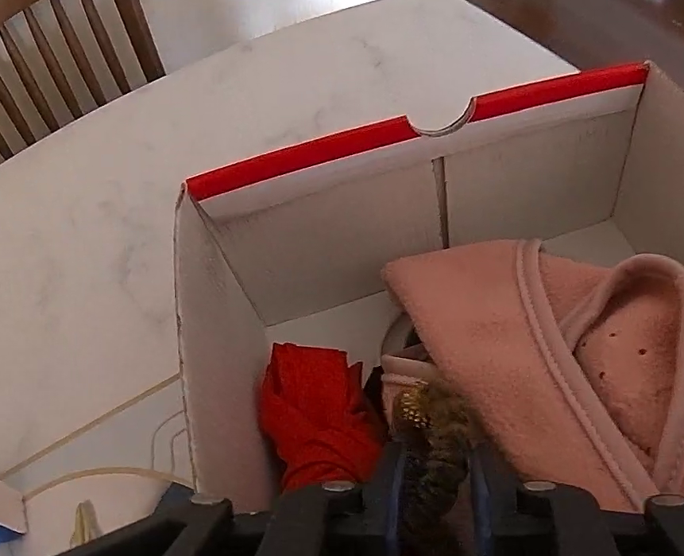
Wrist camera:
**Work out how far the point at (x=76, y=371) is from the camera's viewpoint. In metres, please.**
About 0.323 m from the camera.

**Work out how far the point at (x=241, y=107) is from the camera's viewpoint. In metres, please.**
About 0.434 m from the camera.

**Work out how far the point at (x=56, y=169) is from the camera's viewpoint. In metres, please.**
About 0.445 m from the camera.

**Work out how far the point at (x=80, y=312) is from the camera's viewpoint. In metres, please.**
About 0.349 m from the camera.

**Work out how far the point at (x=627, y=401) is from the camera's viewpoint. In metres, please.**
About 0.153 m from the camera.

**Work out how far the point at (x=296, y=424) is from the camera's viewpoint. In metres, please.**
About 0.219 m from the camera.

